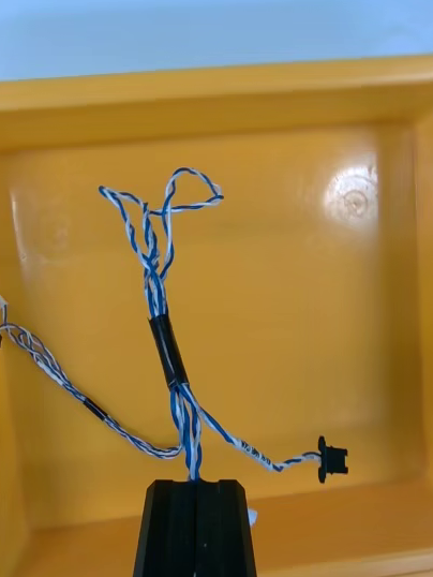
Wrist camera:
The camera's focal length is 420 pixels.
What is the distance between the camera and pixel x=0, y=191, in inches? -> Its depth is about 10.8 in.
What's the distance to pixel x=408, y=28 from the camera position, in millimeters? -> I'd say 302 mm.
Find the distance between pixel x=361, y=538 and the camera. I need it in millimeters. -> About 277 mm from the camera.
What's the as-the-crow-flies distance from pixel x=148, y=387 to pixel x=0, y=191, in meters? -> About 0.167 m.
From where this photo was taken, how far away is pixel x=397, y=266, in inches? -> 12.3 in or so.
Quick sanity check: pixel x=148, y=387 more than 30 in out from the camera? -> no
